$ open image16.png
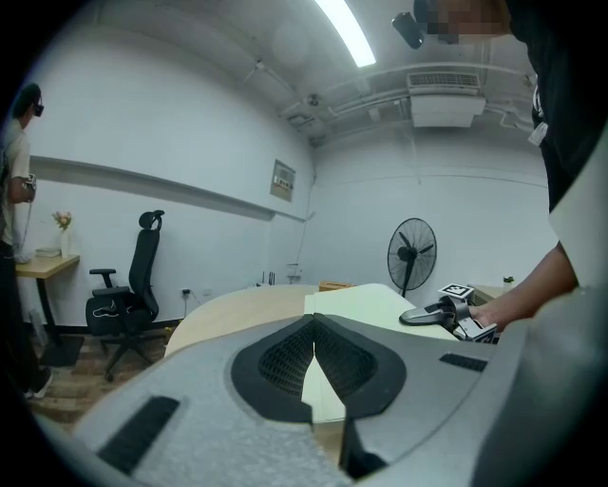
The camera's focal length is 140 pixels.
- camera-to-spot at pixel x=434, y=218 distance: 1.45 m
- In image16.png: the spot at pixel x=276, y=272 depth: 2.16 m
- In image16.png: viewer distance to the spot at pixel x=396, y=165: 1.72 m
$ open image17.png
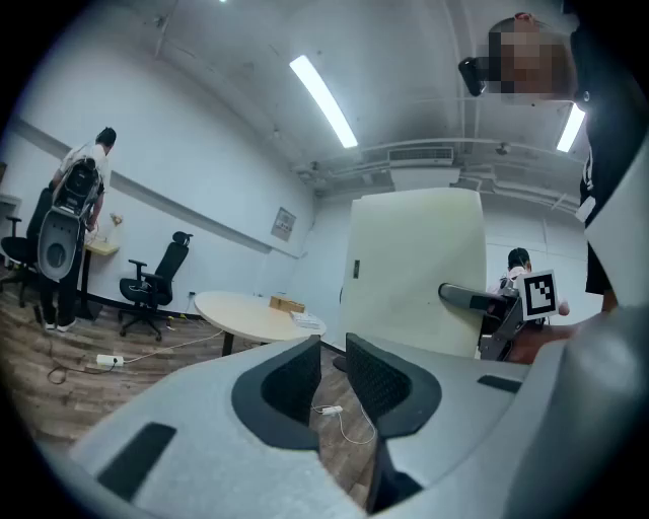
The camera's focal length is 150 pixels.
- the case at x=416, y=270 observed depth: 0.24 m
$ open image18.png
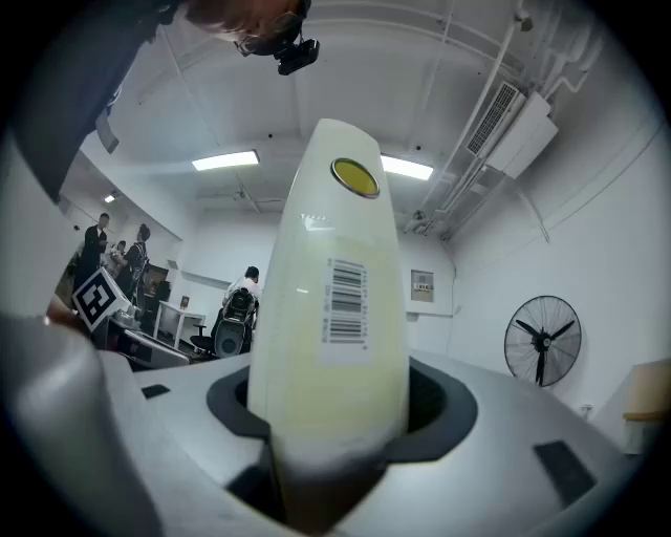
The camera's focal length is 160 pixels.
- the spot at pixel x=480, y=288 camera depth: 1.87 m
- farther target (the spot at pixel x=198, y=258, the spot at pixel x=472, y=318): the spot at pixel x=198, y=258
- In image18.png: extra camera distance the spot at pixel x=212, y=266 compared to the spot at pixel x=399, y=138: 1.05 m
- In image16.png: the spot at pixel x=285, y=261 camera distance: 2.26 m
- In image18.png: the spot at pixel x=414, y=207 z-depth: 2.49 m
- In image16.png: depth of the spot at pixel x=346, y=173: 2.16 m
